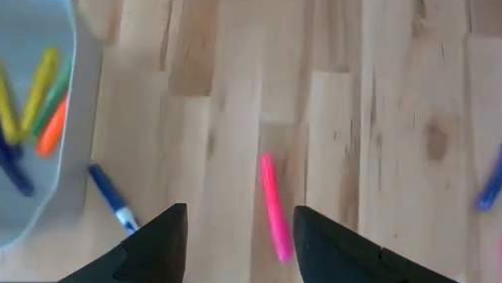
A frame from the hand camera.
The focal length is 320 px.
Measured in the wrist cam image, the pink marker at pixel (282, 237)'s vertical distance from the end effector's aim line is 0.09 m down.
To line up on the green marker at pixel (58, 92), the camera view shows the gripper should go up.
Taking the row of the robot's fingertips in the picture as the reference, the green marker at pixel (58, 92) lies above it.
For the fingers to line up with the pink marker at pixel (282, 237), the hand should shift 0.04 m right.
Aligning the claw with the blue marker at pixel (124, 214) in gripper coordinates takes 0.09 m left and 0.07 m down.
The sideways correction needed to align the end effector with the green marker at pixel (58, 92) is 0.15 m left.
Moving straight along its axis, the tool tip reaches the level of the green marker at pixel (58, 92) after 0.19 m.
